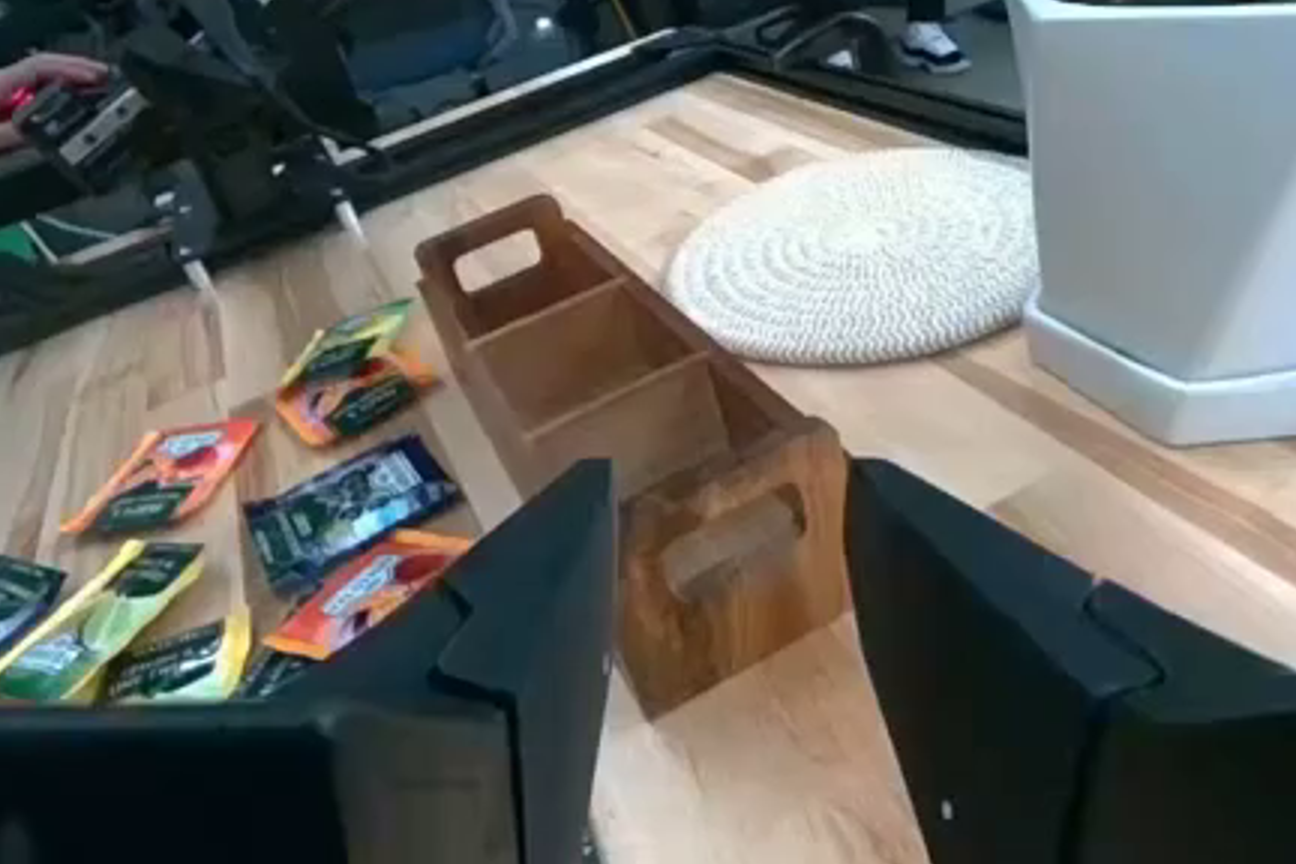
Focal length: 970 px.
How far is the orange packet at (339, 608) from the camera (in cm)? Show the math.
Real span ≈ 6.5 cm
Endpoints: (281, 650), (442, 535)
Span in pixels = sqrt((442 - 281)^2 + (650 - 535)^2) = 198 px
Distance from the camera = focal length * real span / span in pixels = 970 * 6.5 / 198 = 31.8 cm
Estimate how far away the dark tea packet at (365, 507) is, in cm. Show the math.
Real span ≈ 7.7 cm
Endpoints: (259, 555), (445, 472)
Span in pixels = sqrt((445 - 259)^2 + (555 - 472)^2) = 204 px
Distance from the camera = focal length * real span / span in pixels = 970 * 7.7 / 204 = 36.6 cm
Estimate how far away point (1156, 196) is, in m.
0.266
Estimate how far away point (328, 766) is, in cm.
3.4
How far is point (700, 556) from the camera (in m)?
0.250
